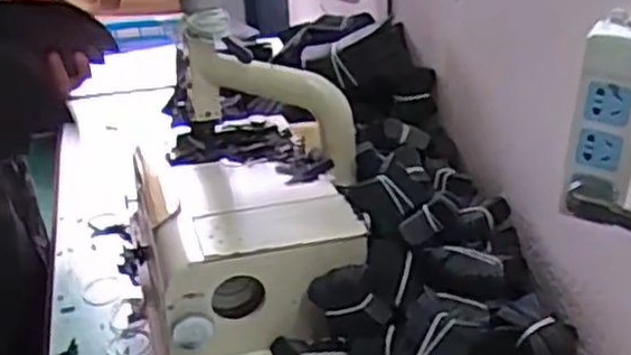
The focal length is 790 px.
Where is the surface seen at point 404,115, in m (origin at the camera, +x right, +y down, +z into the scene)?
(0.120, -0.083, 1.076)

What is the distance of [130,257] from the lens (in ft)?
3.32

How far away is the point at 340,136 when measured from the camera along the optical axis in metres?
0.95

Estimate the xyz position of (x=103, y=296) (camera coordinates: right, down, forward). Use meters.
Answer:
(-0.264, 0.148, 0.972)

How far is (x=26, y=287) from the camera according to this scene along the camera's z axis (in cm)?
112.5

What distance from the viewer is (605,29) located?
618 millimetres

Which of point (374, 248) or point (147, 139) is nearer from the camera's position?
point (374, 248)

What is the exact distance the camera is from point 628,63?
24.59 inches

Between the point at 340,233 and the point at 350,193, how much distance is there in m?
0.07

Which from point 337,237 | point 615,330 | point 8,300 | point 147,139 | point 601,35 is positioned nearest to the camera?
point 601,35

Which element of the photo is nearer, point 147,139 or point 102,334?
point 102,334

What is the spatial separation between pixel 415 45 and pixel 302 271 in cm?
47.7

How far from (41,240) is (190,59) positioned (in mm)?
416

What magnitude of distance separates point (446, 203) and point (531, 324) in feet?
0.56

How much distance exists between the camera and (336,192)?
915 millimetres

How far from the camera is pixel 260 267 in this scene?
816 mm

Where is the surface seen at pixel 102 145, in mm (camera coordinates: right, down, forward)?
(-375, -57, 1377)

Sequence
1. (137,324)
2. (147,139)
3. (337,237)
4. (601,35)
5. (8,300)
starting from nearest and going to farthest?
(601,35) < (337,237) < (137,324) < (8,300) < (147,139)

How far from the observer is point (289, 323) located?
2.748ft

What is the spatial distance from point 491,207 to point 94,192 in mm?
595

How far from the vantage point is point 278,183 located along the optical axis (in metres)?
0.94

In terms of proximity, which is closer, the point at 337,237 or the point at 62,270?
the point at 337,237

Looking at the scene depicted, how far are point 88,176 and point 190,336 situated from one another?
50.3cm
